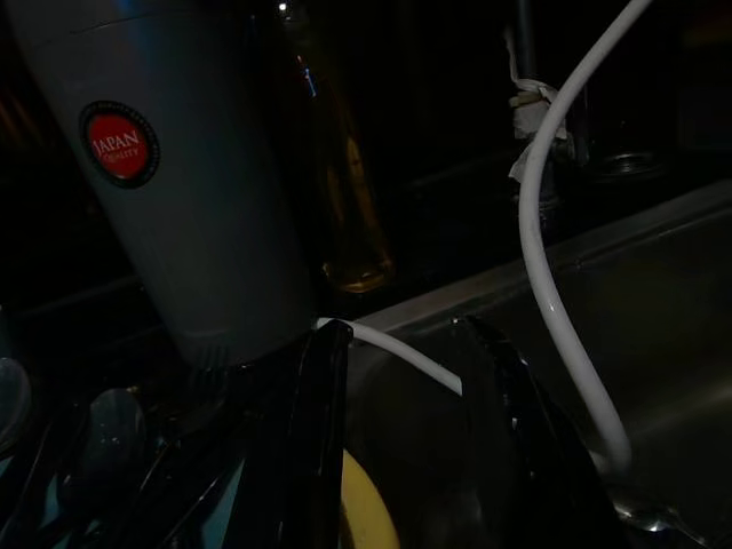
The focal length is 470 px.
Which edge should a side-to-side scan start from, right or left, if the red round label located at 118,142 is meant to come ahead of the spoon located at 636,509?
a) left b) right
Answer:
a
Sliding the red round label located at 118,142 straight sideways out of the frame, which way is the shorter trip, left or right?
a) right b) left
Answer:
b
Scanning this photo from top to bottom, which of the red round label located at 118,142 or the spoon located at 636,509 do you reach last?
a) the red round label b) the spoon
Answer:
b
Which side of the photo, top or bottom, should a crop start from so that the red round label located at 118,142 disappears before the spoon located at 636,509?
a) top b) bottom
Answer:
a
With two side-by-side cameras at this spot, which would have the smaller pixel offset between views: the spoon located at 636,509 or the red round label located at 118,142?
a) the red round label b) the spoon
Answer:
b
